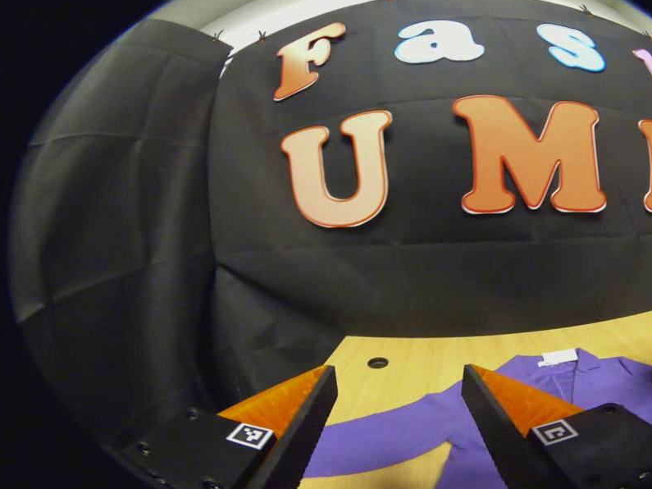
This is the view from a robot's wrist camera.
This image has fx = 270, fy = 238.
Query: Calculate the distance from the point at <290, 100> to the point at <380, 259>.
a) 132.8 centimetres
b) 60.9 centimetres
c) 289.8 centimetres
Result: b) 60.9 centimetres
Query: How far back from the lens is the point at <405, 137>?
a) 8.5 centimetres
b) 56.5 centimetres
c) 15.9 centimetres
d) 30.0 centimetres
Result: b) 56.5 centimetres
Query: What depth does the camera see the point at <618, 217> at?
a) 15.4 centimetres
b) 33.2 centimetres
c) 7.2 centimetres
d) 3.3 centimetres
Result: b) 33.2 centimetres
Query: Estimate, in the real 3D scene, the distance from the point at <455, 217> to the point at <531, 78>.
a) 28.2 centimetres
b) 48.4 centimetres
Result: b) 48.4 centimetres
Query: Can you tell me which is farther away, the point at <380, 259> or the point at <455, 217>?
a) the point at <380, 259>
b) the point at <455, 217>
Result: a) the point at <380, 259>
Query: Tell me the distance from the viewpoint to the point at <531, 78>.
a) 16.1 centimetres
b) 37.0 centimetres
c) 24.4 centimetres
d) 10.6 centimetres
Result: b) 37.0 centimetres
